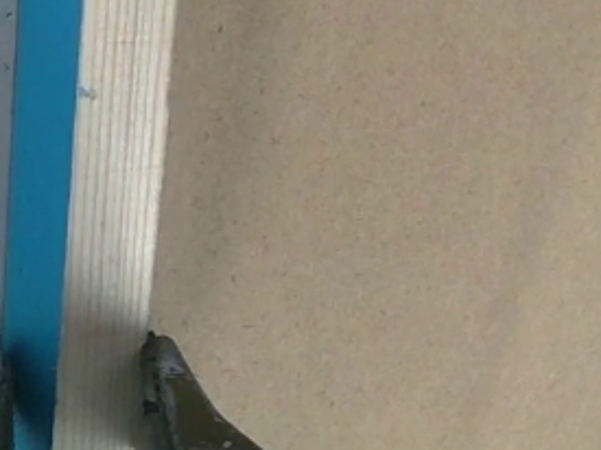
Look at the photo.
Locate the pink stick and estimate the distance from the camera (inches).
Pink stick not found
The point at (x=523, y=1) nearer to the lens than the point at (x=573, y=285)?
Yes
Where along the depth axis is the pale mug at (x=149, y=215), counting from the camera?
No pale mug in view
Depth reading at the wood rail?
5.2 inches
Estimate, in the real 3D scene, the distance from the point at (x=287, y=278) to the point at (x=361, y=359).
1.1 inches
